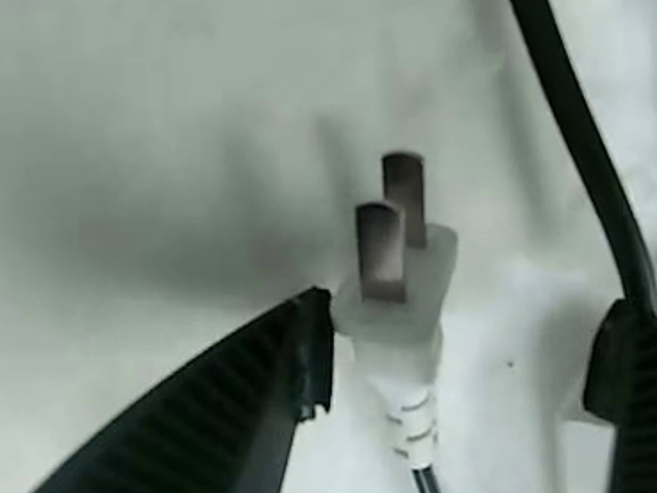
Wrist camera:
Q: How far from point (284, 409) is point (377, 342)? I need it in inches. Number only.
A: 0.6
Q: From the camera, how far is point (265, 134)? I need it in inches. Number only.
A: 4.7
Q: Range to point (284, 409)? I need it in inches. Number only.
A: 4.4
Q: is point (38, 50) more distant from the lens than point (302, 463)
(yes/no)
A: No.
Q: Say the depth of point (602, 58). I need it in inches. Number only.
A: 5.1
